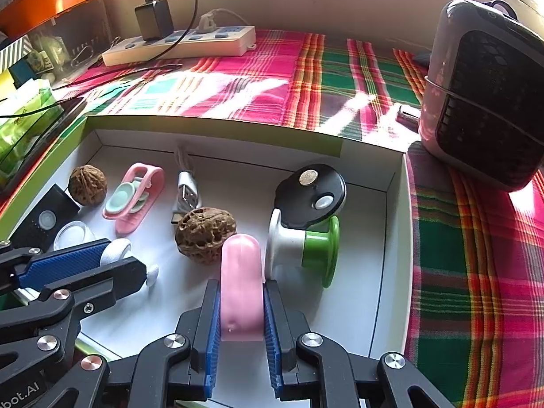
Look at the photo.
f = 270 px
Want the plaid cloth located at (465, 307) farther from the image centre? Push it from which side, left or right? Left
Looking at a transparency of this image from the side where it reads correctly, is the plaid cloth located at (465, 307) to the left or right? Right
